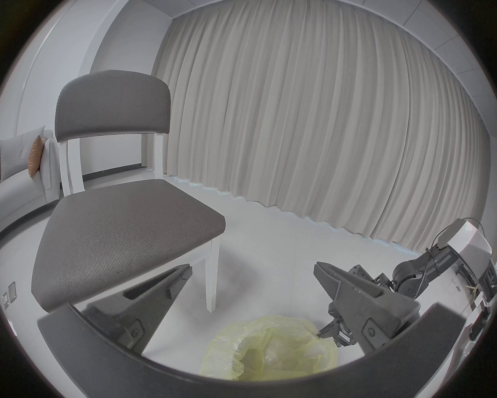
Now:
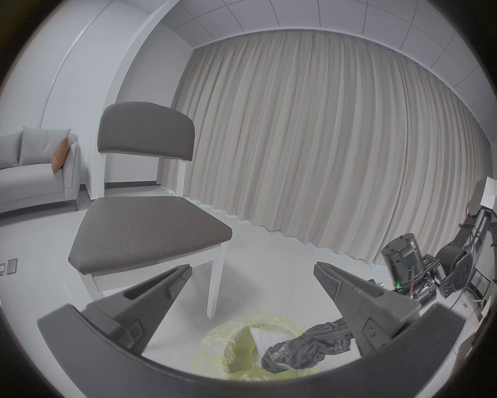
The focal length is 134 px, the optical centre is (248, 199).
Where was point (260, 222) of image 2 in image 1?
[254, 197]
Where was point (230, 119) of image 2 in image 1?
[215, 87]
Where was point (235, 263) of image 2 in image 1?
[231, 245]
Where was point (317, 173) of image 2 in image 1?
[314, 143]
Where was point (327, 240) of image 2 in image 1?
[325, 214]
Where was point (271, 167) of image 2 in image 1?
[263, 138]
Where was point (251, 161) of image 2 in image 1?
[241, 132]
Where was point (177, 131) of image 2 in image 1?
[148, 98]
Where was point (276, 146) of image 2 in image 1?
[268, 114]
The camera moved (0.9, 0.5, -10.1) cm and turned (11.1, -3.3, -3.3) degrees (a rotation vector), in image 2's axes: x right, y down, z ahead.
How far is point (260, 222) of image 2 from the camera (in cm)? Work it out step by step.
Same point in image 1: (254, 197)
Lens distortion: small
Without the rotation = (254, 197) rotated by (-11.1, 3.3, 3.3) degrees = (261, 224)
Shift in y = 224 - 222 = 2 px, too small to triangulate
Estimated depth ~ 156.0 cm
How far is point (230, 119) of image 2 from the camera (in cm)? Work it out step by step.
Same point in image 1: (215, 87)
Lens distortion: too large to triangulate
Estimated depth ~ 154.3 cm
